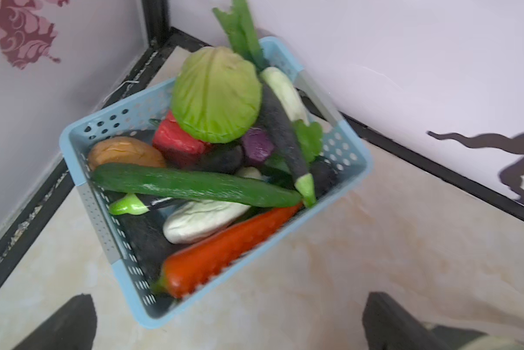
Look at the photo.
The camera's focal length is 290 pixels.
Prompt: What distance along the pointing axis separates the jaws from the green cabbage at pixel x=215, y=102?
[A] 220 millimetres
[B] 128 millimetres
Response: [A]

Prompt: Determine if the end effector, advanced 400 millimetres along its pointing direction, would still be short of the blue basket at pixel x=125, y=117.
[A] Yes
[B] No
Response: [B]

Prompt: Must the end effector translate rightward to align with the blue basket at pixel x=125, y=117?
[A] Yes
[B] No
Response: [B]

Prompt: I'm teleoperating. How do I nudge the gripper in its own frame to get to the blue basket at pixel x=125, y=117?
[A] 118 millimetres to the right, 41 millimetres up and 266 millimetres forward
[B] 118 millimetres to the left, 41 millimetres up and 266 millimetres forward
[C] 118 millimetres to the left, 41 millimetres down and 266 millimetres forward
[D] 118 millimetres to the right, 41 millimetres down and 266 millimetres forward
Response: [C]

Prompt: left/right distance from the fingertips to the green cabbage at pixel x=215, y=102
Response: 8 millimetres to the left.

